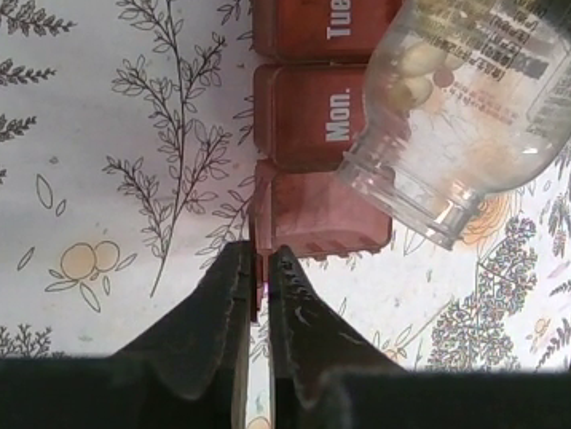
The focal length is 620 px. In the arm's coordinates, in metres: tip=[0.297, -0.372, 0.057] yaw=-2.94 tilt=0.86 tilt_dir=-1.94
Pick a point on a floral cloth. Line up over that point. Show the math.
Floral cloth: pixel (2, 58)
Spot straight below the gripper: (183, 223)
Error right in the image ≈ -0.048 m
Error up in the image ≈ 0.048 m
Image right, in the arm's axes = (cos(yaw), sin(yaw)) = (cos(-2.94), sin(-2.94)) = (-0.980, -0.200)
Image up, in the arm's axes = (-sin(yaw), cos(yaw)) = (0.200, -0.980)
Move = error right × image right + error up × image up = -0.048 × (-0.980, -0.200) + 0.048 × (0.200, -0.980) = (0.057, -0.037) m
New position = tip + move = (0.297, -0.372) + (0.057, -0.037) = (0.354, -0.409) m
Length of the move = √(0.057² + (-0.037)²) = 0.068 m
Lined up already (within 0.02 m)? 0.068 ≥ 0.02, so no
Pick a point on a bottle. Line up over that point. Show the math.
Bottle: pixel (492, 62)
Spot straight below the gripper: (183, 223)
Error right in the image ≈ 0.035 m
Error up in the image ≈ 0.047 m
Image right, in the arm's axes = (cos(yaw), sin(yaw)) = (cos(-2.94), sin(-2.94)) = (-0.980, -0.200)
Image up, in the arm's axes = (-sin(yaw), cos(yaw)) = (0.200, -0.980)
Move = error right × image right + error up × image up = 0.035 × (-0.980, -0.200) + 0.047 × (0.200, -0.980) = (-0.025, -0.053) m
New position = tip + move = (0.297, -0.372) + (-0.025, -0.053) = (0.272, -0.425) m
Length of the move = √((-0.025)² + (-0.053)²) = 0.059 m
Lined up already (within 0.02 m)? 0.059 ≥ 0.02, so no
